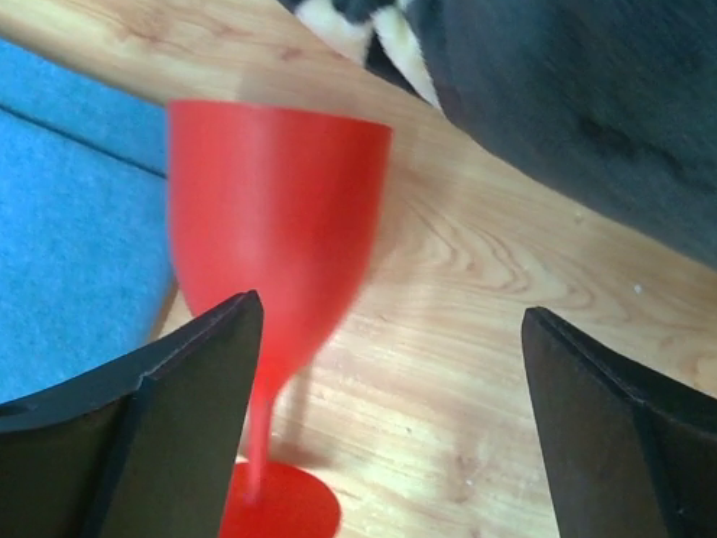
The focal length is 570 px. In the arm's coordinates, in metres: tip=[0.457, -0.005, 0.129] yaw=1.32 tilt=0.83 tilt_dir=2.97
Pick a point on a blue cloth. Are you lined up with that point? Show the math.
Blue cloth: pixel (45, 275)
Going straight down, the gripper lands at: (410, 273)
Offset right in the picture: about -0.168 m
Offset up in the picture: about -0.005 m
Picture right, in the arm's axes = (cos(yaw), sin(yaw)) = (cos(1.32), sin(1.32)) = (0.248, 0.969)
Picture up, in the arm's axes = (-sin(yaw), cos(yaw)) = (-0.969, 0.248)
Move = offset right * picture right + offset up * picture up = -0.168 * (0.248, 0.969) + (-0.005) * (-0.969, 0.248) = (-0.037, -0.164) m
Target = tip + move = (0.457, -0.005) + (-0.037, -0.164) = (0.420, -0.169) m
Length of the move = sqrt((-0.037)^2 + (-0.164)^2) = 0.168 m
Lined up (within 0.02 m)? 0.168 >= 0.02, so no
